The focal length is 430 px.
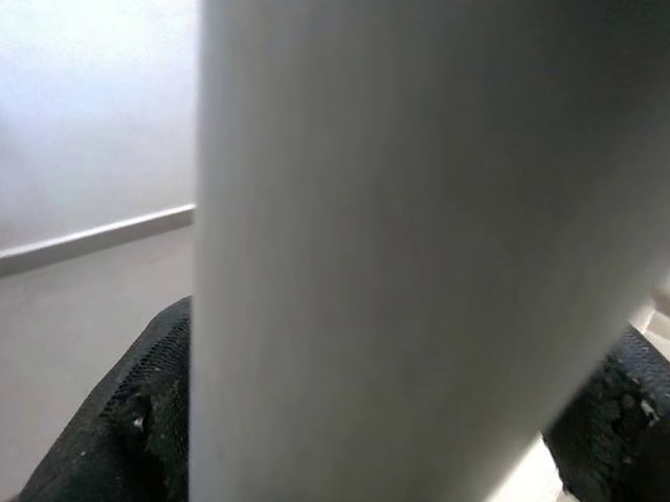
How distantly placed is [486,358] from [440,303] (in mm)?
35

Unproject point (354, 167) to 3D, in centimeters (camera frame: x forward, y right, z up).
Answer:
(10.9, 0.5, 2.1)

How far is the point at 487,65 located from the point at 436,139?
0.060ft

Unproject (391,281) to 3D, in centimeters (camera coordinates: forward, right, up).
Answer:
(7.5, 1.0, -0.6)

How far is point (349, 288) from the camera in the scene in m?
0.08

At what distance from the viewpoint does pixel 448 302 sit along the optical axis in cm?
7.6

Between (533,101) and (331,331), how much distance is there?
64 mm

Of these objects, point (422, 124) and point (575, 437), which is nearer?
point (575, 437)

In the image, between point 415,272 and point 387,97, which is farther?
point 387,97

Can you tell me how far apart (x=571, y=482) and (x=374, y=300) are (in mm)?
45

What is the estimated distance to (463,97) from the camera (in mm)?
91

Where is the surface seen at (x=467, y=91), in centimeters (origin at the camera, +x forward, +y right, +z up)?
(9.0, 2.8, 3.4)

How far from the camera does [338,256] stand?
8.3cm

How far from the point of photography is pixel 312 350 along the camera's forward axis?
72mm

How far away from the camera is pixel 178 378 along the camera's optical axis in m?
0.07

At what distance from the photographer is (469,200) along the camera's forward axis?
0.268 feet

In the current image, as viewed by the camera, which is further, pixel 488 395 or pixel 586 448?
pixel 488 395

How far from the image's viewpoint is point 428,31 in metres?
0.10

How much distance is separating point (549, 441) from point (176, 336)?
70 mm

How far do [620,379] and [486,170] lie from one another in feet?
0.14

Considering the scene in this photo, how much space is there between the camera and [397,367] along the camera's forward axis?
0.07 meters
